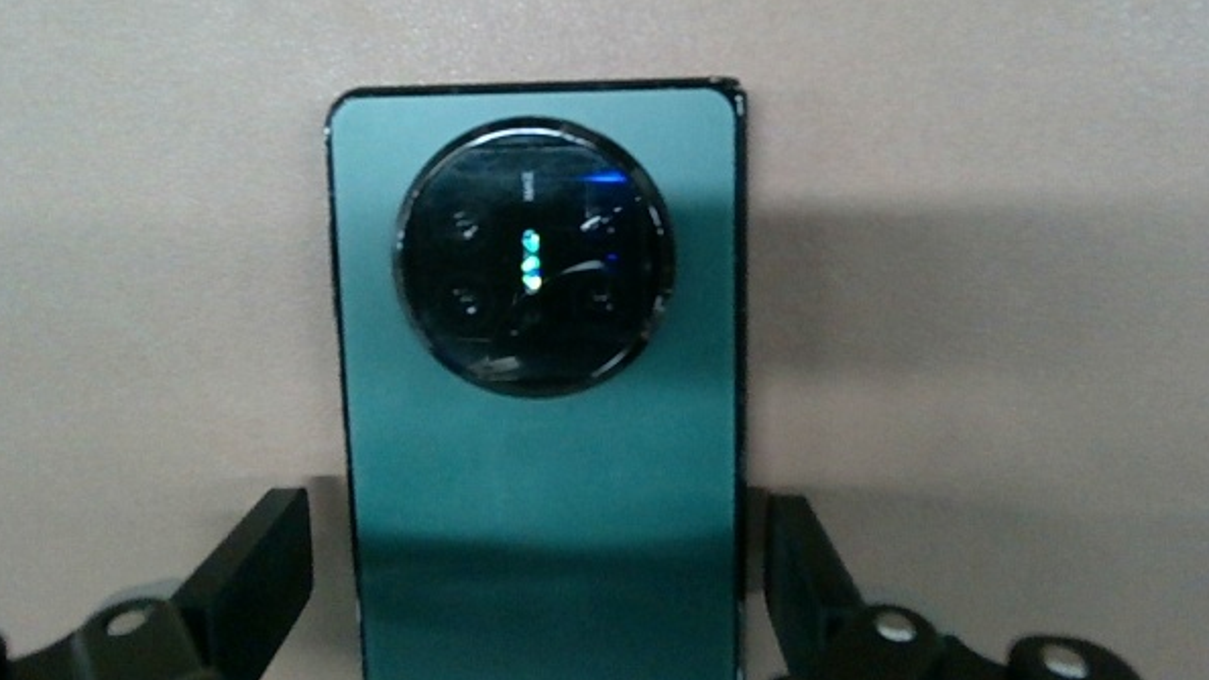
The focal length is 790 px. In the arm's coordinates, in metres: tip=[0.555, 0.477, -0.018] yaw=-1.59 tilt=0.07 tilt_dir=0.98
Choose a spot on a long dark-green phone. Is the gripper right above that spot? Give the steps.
Long dark-green phone: pixel (538, 428)
Spot straight below the gripper: (545, 513)
Gap right in the image ~ 0.003 m
Gap up in the image ~ 0.026 m
Image right, in the arm's axes = (cos(yaw), sin(yaw)) = (cos(-1.59), sin(-1.59)) = (-0.019, -1.000)
Image up, in the arm's axes = (-sin(yaw), cos(yaw)) = (1.000, -0.019)
Move = gap right * image right + gap up * image up = 0.003 * (-0.019, -1.000) + 0.026 * (1.000, -0.019) = (0.026, -0.003) m
Target = tip + move = (0.555, 0.477) + (0.026, -0.003) = (0.581, 0.474) m
Distance to move = sqrt(0.026**2 + (-0.003)**2) = 0.026 m
Lined up (within 0.02 m)? 0.026 >= 0.02, so no
